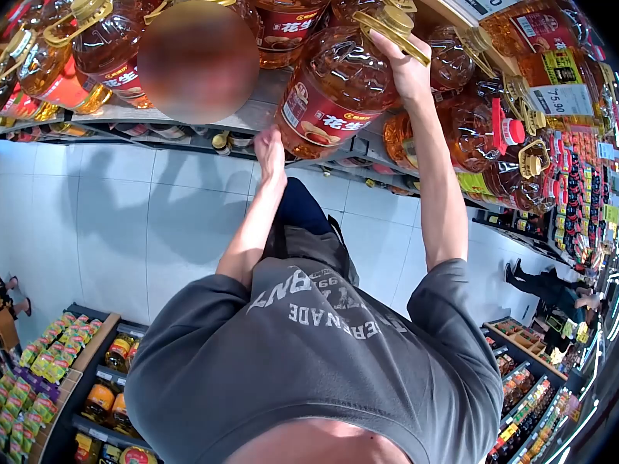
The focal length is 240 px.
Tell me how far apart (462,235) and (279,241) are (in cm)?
35.5

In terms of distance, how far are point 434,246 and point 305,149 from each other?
0.293 metres

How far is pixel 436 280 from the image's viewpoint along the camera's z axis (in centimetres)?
29.2

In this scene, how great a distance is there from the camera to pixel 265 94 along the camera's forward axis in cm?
47.1

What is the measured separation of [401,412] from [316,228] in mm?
528

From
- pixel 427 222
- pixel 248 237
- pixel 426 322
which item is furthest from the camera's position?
pixel 248 237

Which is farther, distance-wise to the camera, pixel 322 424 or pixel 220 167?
pixel 220 167

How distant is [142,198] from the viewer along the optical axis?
3.868ft

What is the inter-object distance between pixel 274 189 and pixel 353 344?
0.296 m

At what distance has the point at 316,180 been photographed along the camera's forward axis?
55.59 inches

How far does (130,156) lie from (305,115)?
1372mm

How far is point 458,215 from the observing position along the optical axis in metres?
0.282

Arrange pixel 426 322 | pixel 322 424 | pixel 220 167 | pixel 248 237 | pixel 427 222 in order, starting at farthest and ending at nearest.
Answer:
pixel 220 167, pixel 248 237, pixel 427 222, pixel 426 322, pixel 322 424

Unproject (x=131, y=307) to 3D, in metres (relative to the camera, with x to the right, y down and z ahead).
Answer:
(-1.238, 0.525, 1.259)

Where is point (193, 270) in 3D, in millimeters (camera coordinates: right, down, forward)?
(-710, 234, 1324)

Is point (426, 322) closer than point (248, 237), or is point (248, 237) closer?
point (426, 322)

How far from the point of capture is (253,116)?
47.6 centimetres

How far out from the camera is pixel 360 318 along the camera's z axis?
0.827ft

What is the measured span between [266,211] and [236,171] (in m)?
1.010

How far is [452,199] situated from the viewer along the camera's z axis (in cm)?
27.9

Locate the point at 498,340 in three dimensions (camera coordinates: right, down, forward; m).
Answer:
(2.551, 1.400, 2.146)

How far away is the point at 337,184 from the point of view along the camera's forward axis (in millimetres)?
1450

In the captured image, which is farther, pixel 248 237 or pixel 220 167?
pixel 220 167
